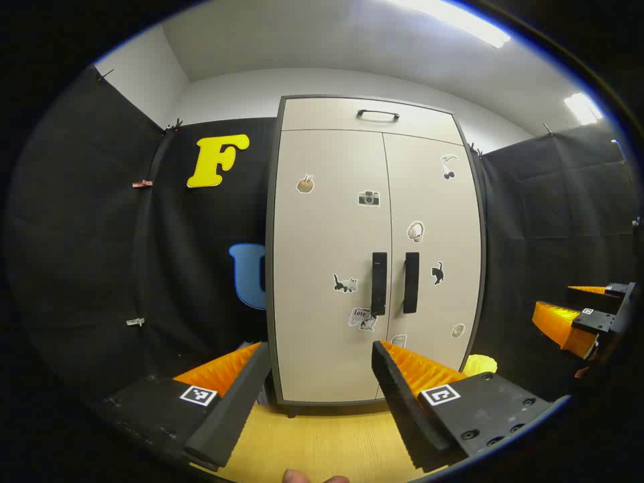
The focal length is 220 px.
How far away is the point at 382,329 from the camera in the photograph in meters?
0.439

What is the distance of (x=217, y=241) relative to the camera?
0.838m

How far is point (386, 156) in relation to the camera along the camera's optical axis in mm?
459

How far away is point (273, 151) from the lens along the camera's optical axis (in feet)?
1.498

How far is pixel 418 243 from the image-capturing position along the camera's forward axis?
44.6 centimetres

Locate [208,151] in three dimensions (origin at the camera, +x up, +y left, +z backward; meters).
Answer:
(0.475, 0.523, -0.826)

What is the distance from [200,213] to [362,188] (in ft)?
2.321

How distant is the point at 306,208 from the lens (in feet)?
1.477

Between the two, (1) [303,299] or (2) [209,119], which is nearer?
(1) [303,299]

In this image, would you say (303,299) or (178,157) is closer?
(303,299)

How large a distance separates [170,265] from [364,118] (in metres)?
0.949

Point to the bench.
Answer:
(321, 442)

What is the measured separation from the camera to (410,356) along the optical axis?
113 millimetres

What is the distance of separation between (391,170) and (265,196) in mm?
575

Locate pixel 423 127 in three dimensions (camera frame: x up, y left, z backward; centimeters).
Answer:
(35.5, -27.5, -46.8)

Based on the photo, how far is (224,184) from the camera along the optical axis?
84.4 centimetres

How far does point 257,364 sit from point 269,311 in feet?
1.114

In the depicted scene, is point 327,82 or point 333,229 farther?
point 327,82
